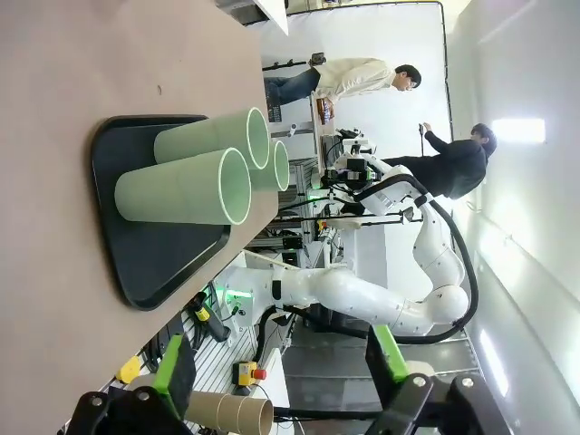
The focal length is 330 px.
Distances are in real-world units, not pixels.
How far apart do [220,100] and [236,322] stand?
657 millimetres

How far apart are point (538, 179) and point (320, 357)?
3.164 meters

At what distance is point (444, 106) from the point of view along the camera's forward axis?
3119mm

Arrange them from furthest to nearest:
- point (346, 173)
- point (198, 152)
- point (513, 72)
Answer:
1. point (513, 72)
2. point (346, 173)
3. point (198, 152)

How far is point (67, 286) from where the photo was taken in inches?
11.67

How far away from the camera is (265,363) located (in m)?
1.124

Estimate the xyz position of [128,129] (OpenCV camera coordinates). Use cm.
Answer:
(-21.4, -12.8, 40.0)

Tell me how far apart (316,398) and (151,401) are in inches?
145.88

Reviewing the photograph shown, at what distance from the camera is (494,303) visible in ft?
9.868

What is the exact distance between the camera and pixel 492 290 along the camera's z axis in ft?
10.060

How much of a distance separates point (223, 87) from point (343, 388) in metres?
3.470

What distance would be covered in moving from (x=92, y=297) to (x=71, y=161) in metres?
0.158

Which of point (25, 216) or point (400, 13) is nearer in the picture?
point (25, 216)

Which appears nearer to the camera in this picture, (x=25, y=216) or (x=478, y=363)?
(x=25, y=216)

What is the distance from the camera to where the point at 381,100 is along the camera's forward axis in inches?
125.07

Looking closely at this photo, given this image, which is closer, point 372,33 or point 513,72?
point 513,72

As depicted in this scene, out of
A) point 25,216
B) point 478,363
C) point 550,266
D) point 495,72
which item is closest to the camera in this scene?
point 25,216

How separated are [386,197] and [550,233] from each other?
2.019 m

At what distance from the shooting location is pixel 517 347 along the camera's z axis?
2.380 m

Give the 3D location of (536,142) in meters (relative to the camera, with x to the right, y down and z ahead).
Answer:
(2.023, -0.646, 2.041)

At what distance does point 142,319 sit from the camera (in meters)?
0.416

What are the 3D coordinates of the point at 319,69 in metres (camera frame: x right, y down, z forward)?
(0.287, -1.304, 2.575)

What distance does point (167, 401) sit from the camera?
0.093m
